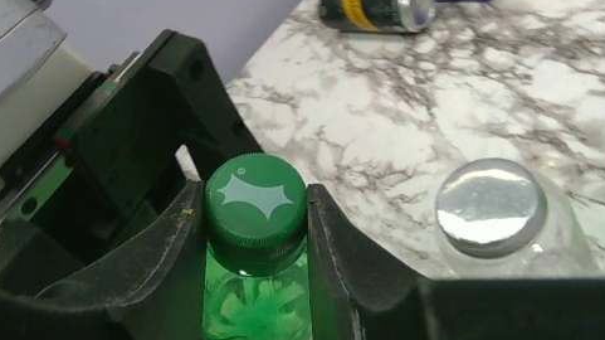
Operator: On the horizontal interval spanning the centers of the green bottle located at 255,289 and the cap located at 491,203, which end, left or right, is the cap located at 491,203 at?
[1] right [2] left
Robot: [1] right
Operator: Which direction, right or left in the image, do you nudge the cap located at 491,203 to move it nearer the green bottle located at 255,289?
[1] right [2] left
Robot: [2] left
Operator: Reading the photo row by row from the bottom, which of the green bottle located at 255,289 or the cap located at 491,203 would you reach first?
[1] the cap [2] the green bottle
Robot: [2] the green bottle
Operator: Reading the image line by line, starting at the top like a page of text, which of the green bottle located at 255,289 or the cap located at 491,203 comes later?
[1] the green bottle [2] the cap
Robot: [1] the green bottle
